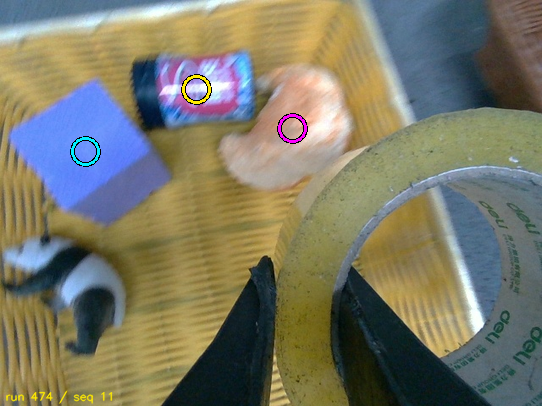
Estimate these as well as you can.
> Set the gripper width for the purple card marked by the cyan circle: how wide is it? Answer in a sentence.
The purple card marked by the cyan circle measures 5.7 cm across.
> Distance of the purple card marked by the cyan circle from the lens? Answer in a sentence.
Judging by eye, the purple card marked by the cyan circle is 18.3 cm from the camera.
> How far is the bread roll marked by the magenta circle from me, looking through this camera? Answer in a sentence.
In this image, the depth of the bread roll marked by the magenta circle is roughly 20.8 cm.
